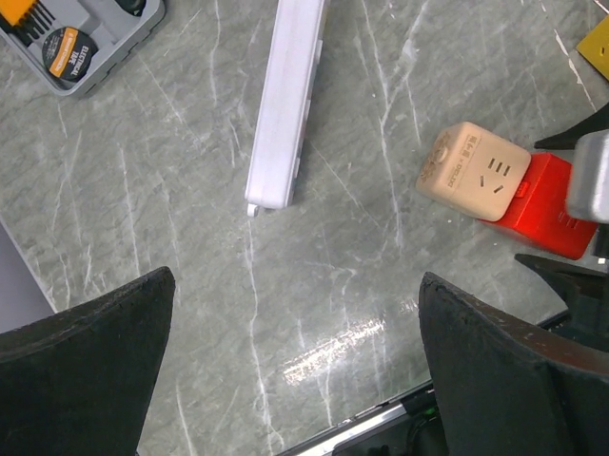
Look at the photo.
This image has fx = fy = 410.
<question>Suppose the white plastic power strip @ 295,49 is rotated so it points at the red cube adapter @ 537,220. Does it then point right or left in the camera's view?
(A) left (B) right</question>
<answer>(B)</answer>
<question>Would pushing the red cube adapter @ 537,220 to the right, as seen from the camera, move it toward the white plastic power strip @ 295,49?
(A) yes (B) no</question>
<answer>(B)</answer>
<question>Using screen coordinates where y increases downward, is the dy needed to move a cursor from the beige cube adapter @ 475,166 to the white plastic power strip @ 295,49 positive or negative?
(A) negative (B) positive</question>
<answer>(A)</answer>
